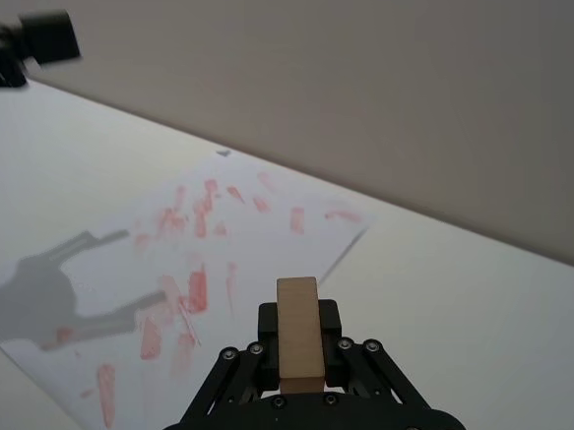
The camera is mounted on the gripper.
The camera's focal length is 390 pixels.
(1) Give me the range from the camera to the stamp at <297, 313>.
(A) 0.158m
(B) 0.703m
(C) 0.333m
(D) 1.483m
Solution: A
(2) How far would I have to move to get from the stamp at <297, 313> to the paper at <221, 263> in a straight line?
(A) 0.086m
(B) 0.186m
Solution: B
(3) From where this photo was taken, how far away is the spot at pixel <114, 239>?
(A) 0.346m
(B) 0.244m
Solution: A
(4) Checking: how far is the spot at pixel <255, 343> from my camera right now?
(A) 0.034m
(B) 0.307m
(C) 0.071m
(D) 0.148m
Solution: D
